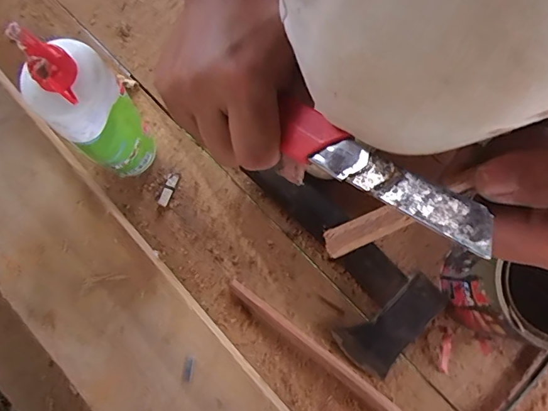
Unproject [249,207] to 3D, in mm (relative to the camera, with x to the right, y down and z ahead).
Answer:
(-29, 2, 511)

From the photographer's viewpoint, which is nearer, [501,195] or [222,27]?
[501,195]

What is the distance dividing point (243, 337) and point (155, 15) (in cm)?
40.1

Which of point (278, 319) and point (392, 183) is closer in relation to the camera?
point (392, 183)

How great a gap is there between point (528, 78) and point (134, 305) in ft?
1.181

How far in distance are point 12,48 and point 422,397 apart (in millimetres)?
621

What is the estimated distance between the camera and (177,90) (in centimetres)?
24.0

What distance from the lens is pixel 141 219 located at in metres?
0.502

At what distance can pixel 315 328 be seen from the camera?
482mm

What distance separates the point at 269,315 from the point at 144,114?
274 mm

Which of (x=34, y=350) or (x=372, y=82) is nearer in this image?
(x=372, y=82)

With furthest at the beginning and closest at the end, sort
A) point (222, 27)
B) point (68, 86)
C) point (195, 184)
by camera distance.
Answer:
point (195, 184) > point (68, 86) > point (222, 27)

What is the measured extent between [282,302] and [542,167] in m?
0.350

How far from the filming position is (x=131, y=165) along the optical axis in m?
0.475

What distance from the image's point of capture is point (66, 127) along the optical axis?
1.160 ft

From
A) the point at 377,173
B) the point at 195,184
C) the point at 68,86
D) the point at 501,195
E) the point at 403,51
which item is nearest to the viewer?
the point at 403,51

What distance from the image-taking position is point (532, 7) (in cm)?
12.8

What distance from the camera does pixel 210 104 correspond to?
231 mm

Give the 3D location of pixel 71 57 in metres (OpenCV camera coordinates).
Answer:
(-0.154, -0.113, 0.338)

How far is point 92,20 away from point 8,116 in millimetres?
174

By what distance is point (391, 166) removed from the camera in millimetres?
203

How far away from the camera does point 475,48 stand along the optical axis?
13.7 cm

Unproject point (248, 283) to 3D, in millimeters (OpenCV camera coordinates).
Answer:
(-28, 85, 493)
